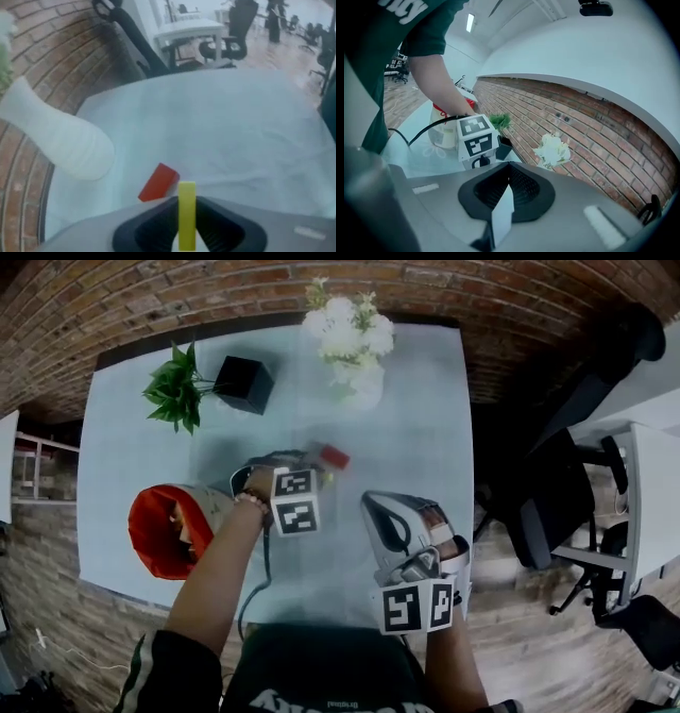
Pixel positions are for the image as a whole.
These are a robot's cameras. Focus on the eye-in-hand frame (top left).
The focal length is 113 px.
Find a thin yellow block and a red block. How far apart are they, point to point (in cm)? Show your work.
Thin yellow block: at (187, 216), depth ≈ 9.6 cm
Red block: at (159, 181), depth ≈ 15.5 cm
Difference in the image plane ≈ 4.0 cm
Depth difference = 15.5 − 9.6 = 5.9 cm
Straight-line distance = √(difference in the image plane² + depth difference²) = √(4.0² + 5.9²) = 7.1 cm
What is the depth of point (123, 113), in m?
0.283
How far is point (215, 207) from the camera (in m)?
0.079
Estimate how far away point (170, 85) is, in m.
0.307
